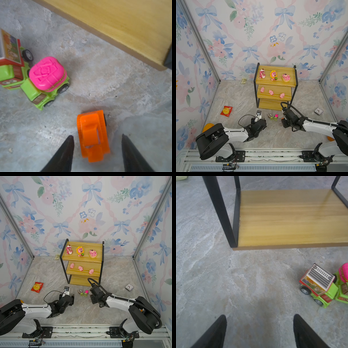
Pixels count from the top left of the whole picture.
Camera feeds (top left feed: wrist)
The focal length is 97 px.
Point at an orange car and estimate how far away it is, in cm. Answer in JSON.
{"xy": [94, 133], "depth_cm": 8.1}
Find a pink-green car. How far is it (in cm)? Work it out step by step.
Position in the image: (46, 77)
Endpoints: (28, 98), (62, 66)
Size in the image = √((62 - 28)² + (98 - 66)²) = 47 px
True size ≈ 4.1 cm
Distance from the camera = focal length × true size / size in the image = 97 × 4.1 / 47 = 8.5 cm
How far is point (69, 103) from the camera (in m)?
0.117
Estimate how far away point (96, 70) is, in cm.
12.0
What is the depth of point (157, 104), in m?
0.116
